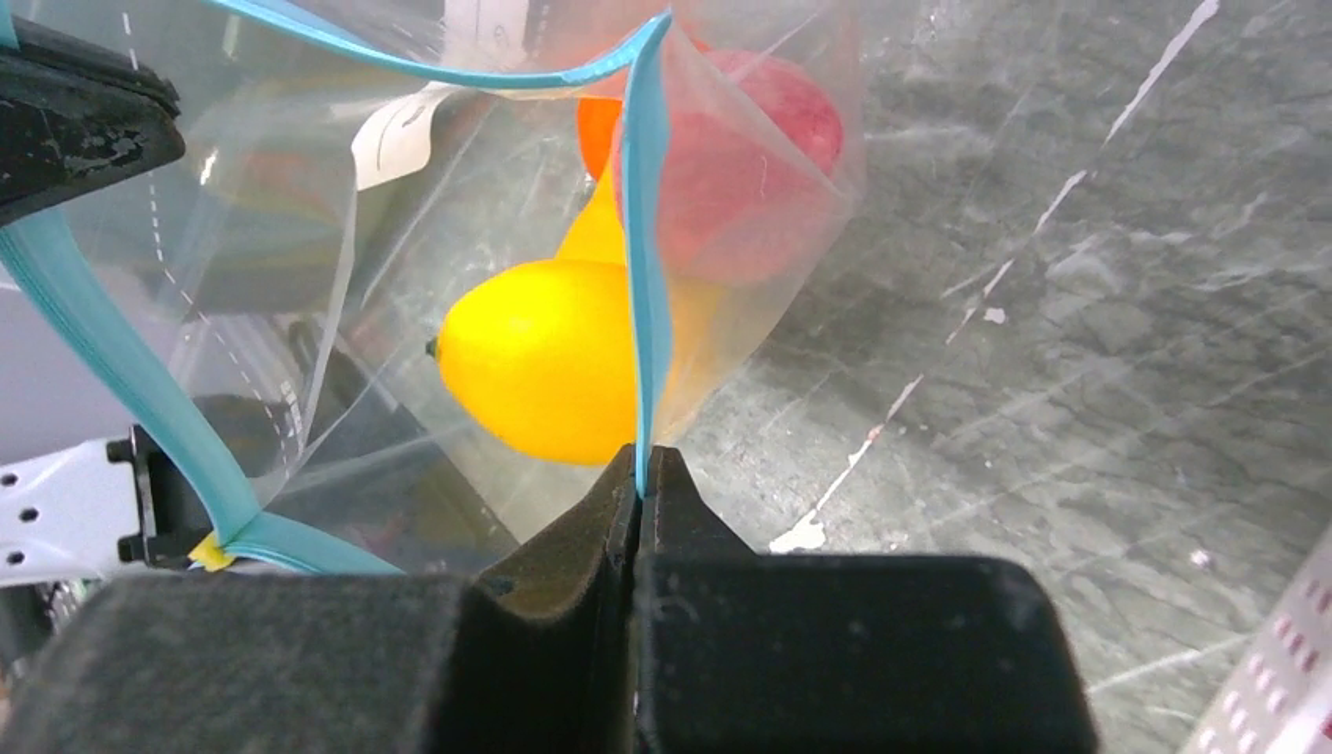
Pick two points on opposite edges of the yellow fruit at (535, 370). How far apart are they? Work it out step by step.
Physical span ≈ 5.7 cm
Opposite edges: (535, 263), (535, 456)
Apparent span = 456 − 263 = 193 px
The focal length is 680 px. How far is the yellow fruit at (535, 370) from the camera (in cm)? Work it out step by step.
Depth = focal length × physical span / apparent span = 680 × 5.7 / 193 = 20.1 cm
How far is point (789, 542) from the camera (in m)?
0.318
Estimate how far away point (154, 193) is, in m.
0.412
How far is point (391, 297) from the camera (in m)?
0.467
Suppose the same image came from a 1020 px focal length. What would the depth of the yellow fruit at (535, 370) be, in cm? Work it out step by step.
Depth = focal length × physical span / apparent span = 1020 × 5.7 / 193 = 30.1 cm
